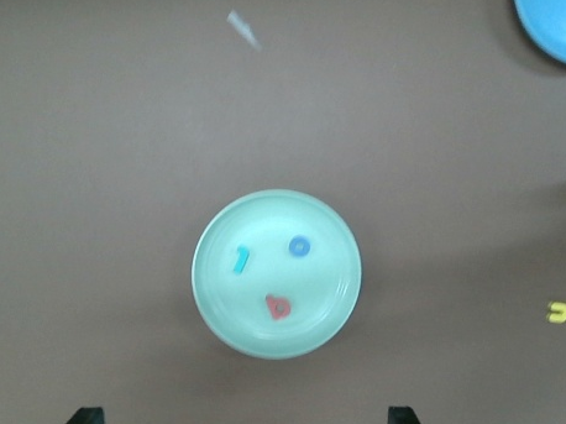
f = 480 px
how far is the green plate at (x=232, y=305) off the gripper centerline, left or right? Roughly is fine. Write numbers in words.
left: two inches
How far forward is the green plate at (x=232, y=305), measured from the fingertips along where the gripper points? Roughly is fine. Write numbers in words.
sixteen inches
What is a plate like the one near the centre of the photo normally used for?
It is normally used for serving or holding food.
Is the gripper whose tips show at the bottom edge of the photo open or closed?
It is open.
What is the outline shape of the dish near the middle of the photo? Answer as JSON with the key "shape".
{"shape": "circle"}
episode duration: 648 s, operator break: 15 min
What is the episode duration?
648 s
